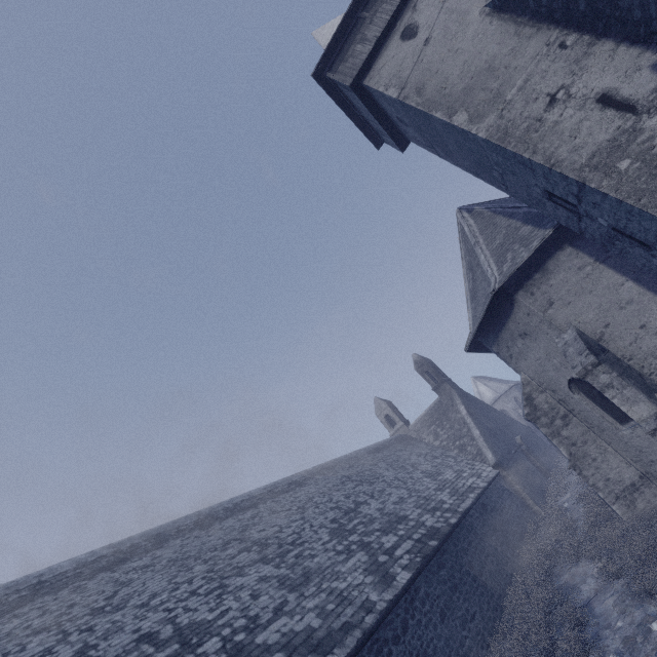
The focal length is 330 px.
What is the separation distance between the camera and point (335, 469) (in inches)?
777

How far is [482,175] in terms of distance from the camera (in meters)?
10.2

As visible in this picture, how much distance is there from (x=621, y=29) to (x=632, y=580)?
39.2 ft

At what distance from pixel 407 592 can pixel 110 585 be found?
27.6ft

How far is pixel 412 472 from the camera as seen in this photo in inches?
722

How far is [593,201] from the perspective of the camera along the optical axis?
6785 mm

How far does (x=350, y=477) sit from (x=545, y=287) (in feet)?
44.2

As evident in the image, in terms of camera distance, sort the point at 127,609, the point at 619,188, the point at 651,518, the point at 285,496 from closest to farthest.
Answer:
the point at 619,188, the point at 127,609, the point at 651,518, the point at 285,496

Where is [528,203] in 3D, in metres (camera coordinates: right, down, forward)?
(5.94, -3.71, 9.77)

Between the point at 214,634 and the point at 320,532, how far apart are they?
5226 millimetres

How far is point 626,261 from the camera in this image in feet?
29.6

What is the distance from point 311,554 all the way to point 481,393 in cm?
4221

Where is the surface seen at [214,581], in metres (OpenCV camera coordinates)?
(-3.28, 7.26, 9.42)

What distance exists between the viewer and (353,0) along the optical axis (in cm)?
999

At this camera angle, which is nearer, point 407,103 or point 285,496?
point 407,103

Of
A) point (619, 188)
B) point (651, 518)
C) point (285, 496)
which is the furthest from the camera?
point (285, 496)

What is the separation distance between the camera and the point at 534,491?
61.7 feet

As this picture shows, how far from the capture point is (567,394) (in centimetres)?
1102

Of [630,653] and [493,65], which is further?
[493,65]

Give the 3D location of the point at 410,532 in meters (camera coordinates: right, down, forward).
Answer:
(2.92, 7.29, 11.75)

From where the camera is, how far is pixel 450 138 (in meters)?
9.23

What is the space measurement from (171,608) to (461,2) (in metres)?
17.1

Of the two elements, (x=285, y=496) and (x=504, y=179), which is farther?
(x=285, y=496)
